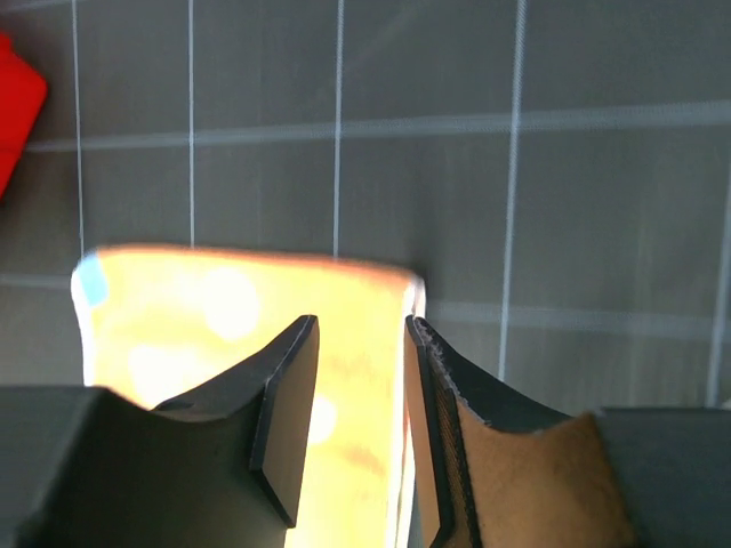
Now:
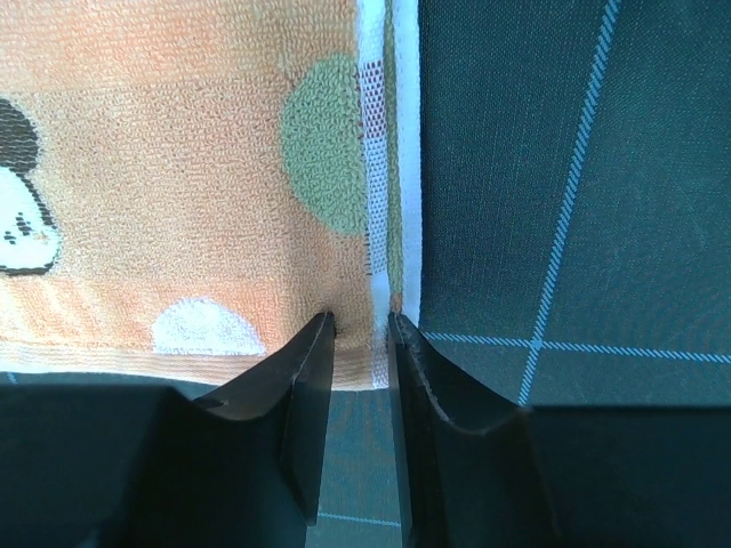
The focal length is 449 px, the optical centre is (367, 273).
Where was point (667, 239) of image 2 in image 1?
out of view
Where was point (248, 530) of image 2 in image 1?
on the gripper
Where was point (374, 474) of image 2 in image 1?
out of view
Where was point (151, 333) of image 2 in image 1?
out of view
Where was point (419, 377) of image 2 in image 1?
on the gripper
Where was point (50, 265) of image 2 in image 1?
out of view
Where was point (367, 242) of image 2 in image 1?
out of view
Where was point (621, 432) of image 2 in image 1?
on the gripper
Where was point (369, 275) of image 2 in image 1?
out of view
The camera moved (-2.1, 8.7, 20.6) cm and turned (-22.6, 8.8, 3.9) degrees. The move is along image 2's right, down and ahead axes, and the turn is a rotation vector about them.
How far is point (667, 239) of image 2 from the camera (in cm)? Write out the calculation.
Match in image 1: out of view, so can't triangulate
Estimated depth ≈ 12.6 cm
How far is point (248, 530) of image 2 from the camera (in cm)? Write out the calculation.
Match in image 1: it moves with the camera, so can't triangulate
Estimated depth ≈ 6.2 cm
